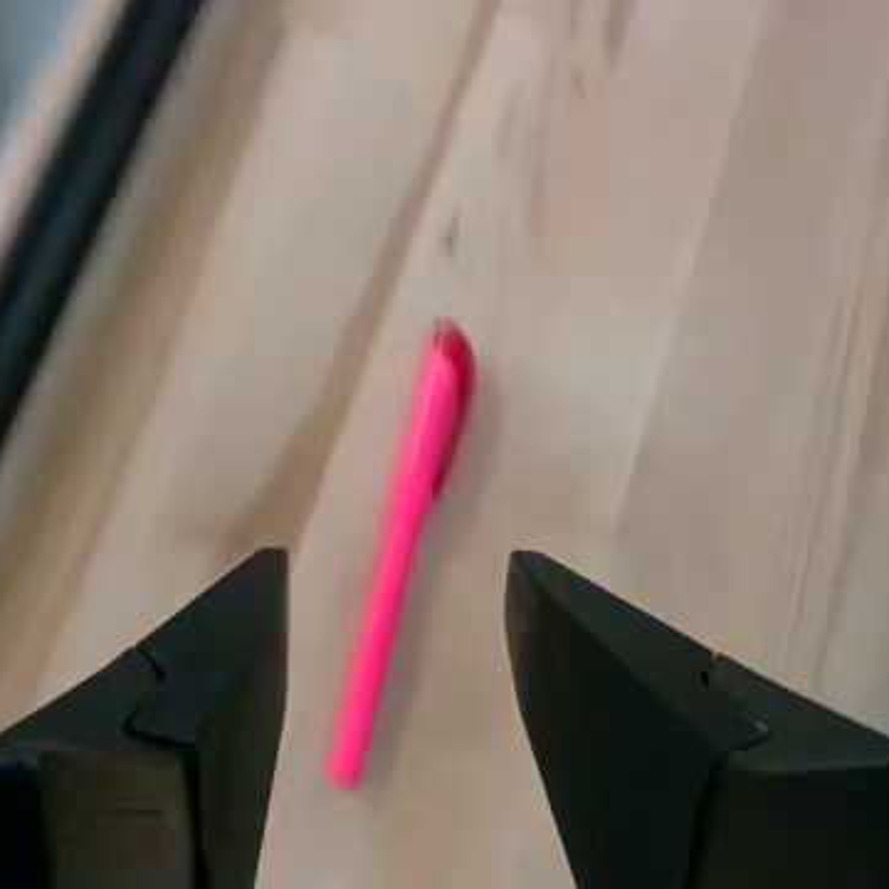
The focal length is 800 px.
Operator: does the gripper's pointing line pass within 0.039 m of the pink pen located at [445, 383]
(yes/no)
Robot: yes
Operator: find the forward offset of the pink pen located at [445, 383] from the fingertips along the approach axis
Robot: 0.137 m
